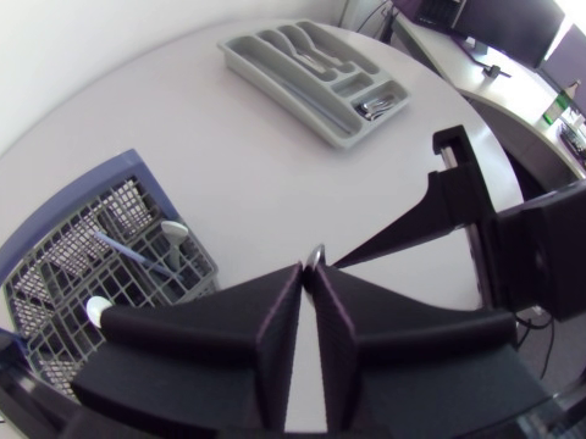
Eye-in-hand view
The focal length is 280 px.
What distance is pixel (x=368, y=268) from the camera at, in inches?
Around 14.9 in.

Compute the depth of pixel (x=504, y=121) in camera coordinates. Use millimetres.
Around 1453 mm.

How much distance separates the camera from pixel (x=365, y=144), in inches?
Around 19.1 in.

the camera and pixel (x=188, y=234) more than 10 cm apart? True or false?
True.

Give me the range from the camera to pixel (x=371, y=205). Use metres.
Around 0.426 m.

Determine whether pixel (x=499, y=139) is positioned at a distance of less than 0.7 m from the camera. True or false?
False.

